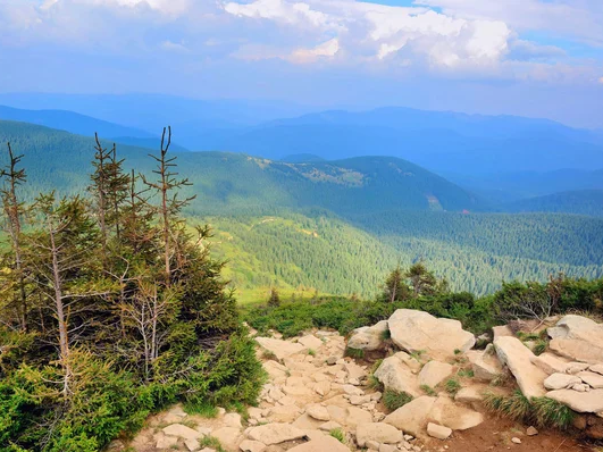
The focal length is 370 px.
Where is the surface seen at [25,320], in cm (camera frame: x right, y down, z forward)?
(-1108, 382, 1480)

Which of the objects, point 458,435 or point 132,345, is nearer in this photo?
point 458,435

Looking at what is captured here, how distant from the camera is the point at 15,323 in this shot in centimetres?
1558

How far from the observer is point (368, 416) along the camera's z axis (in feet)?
44.9

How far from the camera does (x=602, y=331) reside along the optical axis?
1471 cm

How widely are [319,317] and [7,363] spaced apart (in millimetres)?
21922

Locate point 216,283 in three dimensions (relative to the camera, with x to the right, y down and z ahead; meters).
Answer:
(-3.78, 2.55, 16.45)

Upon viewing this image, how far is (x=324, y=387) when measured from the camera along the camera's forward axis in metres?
17.2

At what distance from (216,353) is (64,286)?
6493mm

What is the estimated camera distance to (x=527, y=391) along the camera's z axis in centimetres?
1118

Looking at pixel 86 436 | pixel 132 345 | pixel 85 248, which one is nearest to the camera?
pixel 86 436

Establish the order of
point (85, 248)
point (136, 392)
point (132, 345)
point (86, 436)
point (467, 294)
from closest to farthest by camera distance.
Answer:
point (86, 436) < point (136, 392) < point (132, 345) < point (85, 248) < point (467, 294)

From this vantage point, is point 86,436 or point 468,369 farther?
point 468,369

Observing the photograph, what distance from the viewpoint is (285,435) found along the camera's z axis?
11465 millimetres

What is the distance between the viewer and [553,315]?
18.7 metres

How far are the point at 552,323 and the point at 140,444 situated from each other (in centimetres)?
1770

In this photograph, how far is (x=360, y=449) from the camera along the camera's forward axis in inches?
450

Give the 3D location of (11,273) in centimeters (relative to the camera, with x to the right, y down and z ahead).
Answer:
(-1097, 180, 1397)

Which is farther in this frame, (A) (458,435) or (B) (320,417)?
(B) (320,417)

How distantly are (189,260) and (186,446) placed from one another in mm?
7323

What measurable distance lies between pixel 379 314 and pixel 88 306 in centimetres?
1942

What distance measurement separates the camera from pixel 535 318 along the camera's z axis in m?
18.6

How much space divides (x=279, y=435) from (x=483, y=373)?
297 inches
